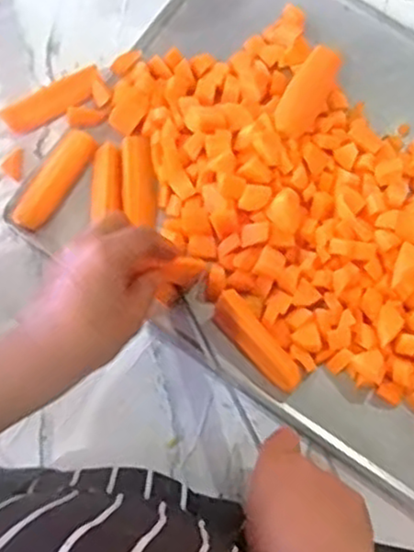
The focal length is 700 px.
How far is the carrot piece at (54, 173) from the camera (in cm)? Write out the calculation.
Endpoints: (88, 133), (20, 227)
Physical size ≈ 9.6 cm
Apparent size = sqrt((88 - 20)^2 + (227 - 133)^2) = 116 px
Depth = focal length * physical size / apparent size = 700 * 9.6 / 116 = 57.9 cm
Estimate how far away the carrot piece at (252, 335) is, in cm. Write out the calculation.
Endpoints: (218, 297), (293, 389)
Physical size ≈ 9.1 cm
Apparent size = sqrt((293 - 218)^2 + (389 - 297)^2) = 119 px
Depth = focal length * physical size / apparent size = 700 * 9.1 / 119 = 53.5 cm
